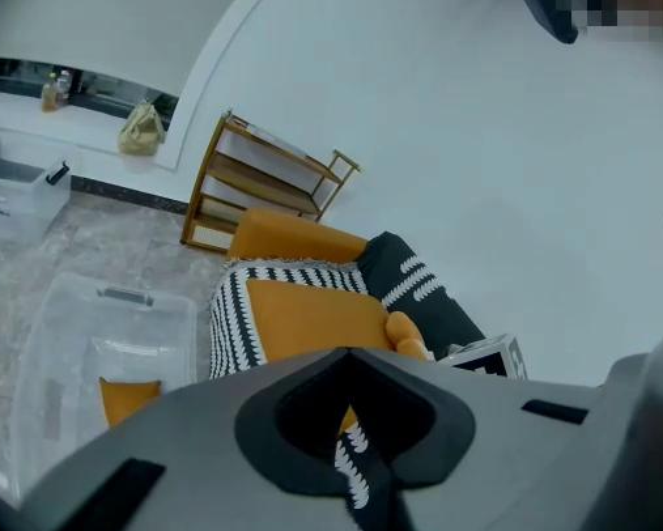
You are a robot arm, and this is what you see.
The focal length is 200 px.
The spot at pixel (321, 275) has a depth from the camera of 80 cm.
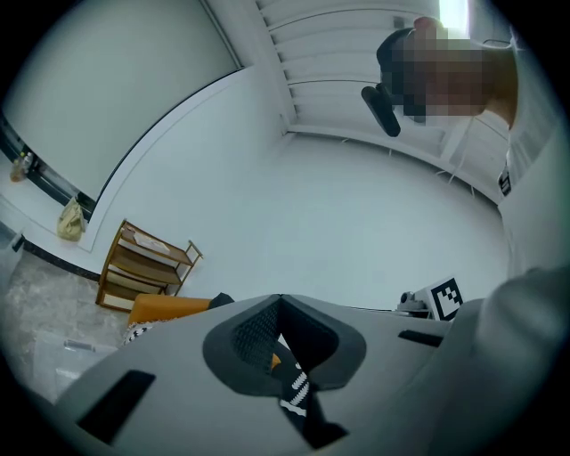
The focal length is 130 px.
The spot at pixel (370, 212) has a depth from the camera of 102 cm.
